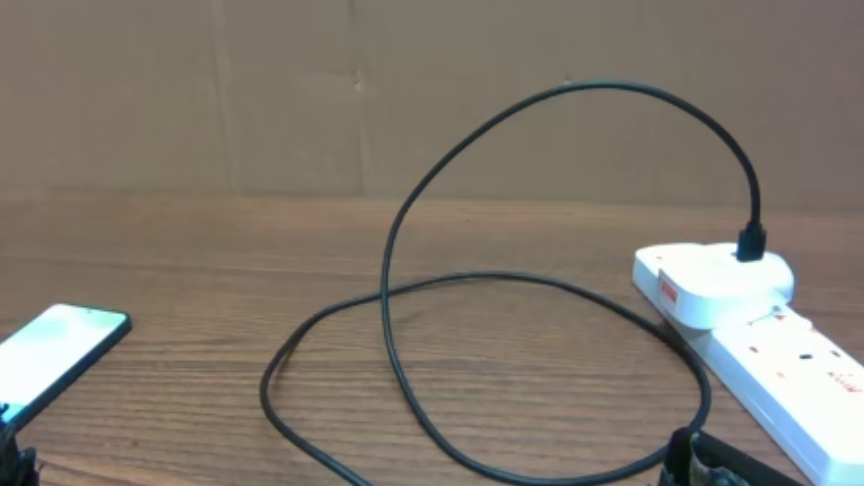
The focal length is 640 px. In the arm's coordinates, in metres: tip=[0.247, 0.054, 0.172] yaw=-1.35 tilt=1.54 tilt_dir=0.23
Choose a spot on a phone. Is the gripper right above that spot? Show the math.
Phone: at (22, 373)
Where the gripper would land: below the picture
Offset right in the picture ≈ -0.234 m
Offset up in the picture ≈ 0.255 m
Picture right, in the arm's axes = (cos(yaw), sin(yaw)) = (cos(-1.35), sin(-1.35)) = (0.219, -0.976)
Picture up, in the arm's axes = (-sin(yaw), cos(yaw)) = (0.976, 0.219)
Move = offset right × picture right + offset up × picture up = -0.234 × (0.219, -0.976) + 0.255 × (0.976, 0.219) = (0.198, 0.284) m
New position = tip + move = (0.247, 0.054) + (0.198, 0.284) = (0.445, 0.338) m
Length of the move = √(0.198² + 0.284²) = 0.346 m
Lined up (within 0.02 m)? 0.346 ≥ 0.02, so no
